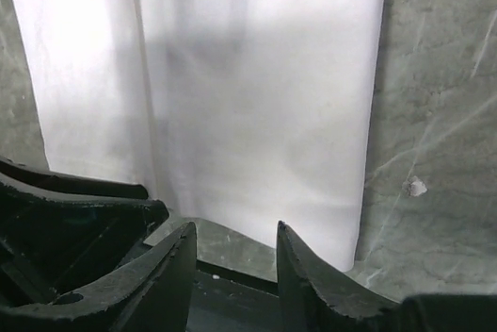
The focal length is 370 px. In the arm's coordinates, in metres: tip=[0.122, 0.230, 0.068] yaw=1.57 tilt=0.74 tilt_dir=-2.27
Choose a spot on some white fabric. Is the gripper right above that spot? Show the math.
White fabric: pixel (246, 132)
Where the gripper would land: (304, 184)
Error right in the image ≈ -0.036 m
Error up in the image ≈ 0.022 m
Image right, in the arm's axes = (cos(yaw), sin(yaw)) = (cos(1.57), sin(1.57)) = (0.001, 1.000)
Image up, in the arm's axes = (-sin(yaw), cos(yaw)) = (-1.000, 0.001)
Move = error right × image right + error up × image up = -0.036 × (0.001, 1.000) + 0.022 × (-1.000, 0.001) = (-0.022, -0.036) m
Goal = tip + move = (0.122, 0.230) + (-0.022, -0.036) = (0.100, 0.194) m
Distance to move = √((-0.022)² + (-0.036)²) = 0.042 m
Lined up (within 0.02 m)? 0.042 ≥ 0.02, so no
